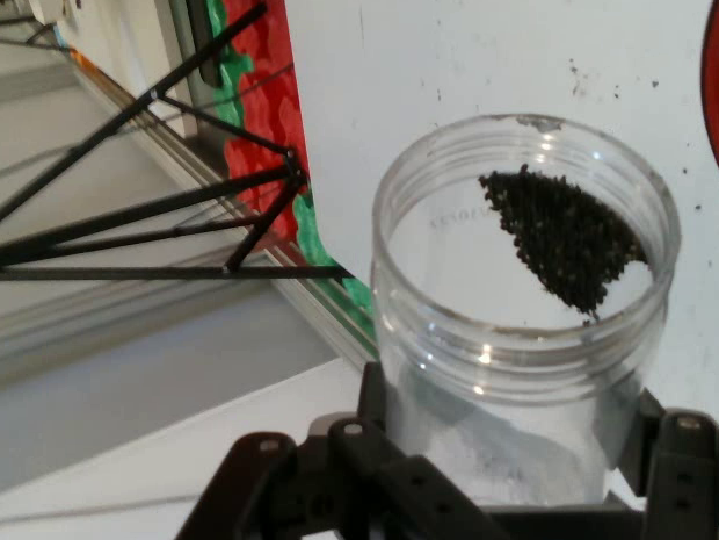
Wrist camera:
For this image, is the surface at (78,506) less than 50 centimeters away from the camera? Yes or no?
No.
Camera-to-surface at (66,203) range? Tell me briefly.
166.0 centimeters from the camera.
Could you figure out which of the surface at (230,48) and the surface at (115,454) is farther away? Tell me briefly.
The surface at (230,48) is the farther one.
